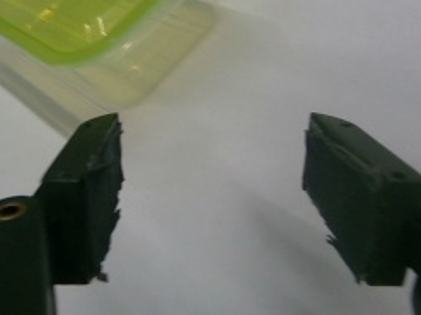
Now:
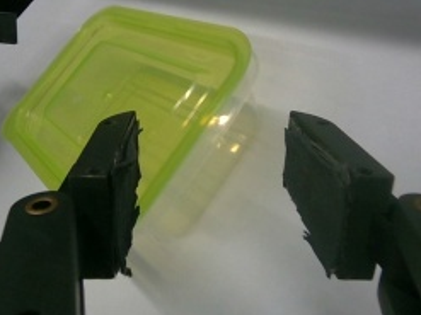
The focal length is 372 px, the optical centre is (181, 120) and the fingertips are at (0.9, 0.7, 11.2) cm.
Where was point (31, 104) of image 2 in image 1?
out of view
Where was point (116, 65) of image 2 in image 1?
out of view
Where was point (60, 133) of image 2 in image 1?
[16, 0]
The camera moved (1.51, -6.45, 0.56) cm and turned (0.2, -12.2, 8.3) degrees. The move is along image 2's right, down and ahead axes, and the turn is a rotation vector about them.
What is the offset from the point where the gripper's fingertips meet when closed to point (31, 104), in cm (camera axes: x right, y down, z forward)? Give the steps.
Match in image 1: out of view, so can't triangulate
Depth by eye ≈ 24.2 cm
Right of the camera = (x − centre x) × depth / focal length = (31 − 181) × 24.2 / 372 = -9.8 cm
Down from the camera = (y − centre y) × depth / focal length = (104 − 120) × 24.2 / 372 = -1.0 cm
From the fingertips = (right, down, depth) − fingertips = (-9.8, -1.0, 24.2) − (0.9, 0.7, 11.2) = (-10.7, -1.7, 13.0) cm
Is that point where the fingertips would close? no
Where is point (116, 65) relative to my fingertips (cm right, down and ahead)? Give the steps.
Match in image 1: out of view, so can't triangulate
Depth by eye ≈ 22.8 cm
Right of the camera = (x − centre x) × depth / focal length = (116 − 181) × 22.8 / 372 = -4.0 cm
Down from the camera = (y − centre y) × depth / focal length = (65 − 120) × 22.8 / 372 = -3.4 cm
From the fingertips = (right, down, depth) − fingertips = (-4.0, -3.4, 22.8) − (0.9, 0.7, 11.2) = (-4.9, -4.1, 11.6) cm
Is that point where the fingertips would close? no
